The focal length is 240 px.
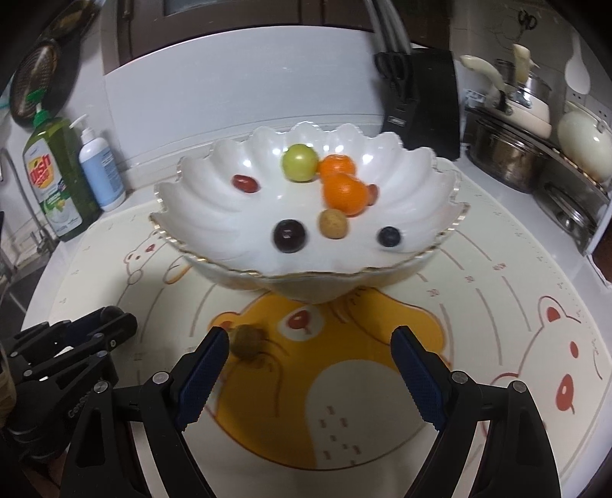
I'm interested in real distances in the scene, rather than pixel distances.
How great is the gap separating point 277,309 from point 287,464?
11.0 centimetres

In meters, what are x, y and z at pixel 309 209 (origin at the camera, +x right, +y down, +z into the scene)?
(0.000, -0.058, 0.249)

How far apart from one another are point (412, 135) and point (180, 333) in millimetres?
426

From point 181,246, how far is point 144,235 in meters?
0.173

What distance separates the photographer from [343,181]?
213 mm

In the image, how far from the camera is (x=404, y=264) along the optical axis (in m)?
0.110

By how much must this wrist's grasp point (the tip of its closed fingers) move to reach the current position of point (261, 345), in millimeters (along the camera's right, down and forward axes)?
(-34, 19, 22)

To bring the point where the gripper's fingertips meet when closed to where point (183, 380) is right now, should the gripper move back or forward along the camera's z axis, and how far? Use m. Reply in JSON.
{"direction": "back", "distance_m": 0.060}

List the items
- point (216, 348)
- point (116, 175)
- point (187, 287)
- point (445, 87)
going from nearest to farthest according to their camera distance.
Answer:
point (216, 348) → point (187, 287) → point (445, 87) → point (116, 175)

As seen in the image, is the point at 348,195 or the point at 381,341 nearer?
the point at 381,341

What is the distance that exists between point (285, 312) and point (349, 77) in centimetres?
42.9

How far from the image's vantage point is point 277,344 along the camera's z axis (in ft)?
0.502

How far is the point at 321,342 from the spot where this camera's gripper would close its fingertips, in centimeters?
3.1

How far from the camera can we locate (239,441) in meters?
0.106

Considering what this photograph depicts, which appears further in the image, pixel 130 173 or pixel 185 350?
pixel 130 173

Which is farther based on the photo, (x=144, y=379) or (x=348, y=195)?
(x=348, y=195)

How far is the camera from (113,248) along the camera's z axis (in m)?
0.232

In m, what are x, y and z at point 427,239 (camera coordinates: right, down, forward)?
(0.089, -0.018, 0.162)

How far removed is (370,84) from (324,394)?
49.9 centimetres

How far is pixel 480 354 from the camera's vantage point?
0.134m

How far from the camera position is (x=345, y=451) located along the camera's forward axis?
0.102m

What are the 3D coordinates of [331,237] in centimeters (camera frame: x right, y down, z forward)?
(2.0, -2.3, 20.6)

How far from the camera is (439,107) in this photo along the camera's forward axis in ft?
0.974

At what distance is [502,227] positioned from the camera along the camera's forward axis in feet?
0.796

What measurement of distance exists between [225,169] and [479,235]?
323 mm

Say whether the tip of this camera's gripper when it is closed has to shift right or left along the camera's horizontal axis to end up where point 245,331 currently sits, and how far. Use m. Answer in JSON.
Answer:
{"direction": "left", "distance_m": 0.042}

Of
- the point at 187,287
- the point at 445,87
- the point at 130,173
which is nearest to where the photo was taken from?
the point at 187,287
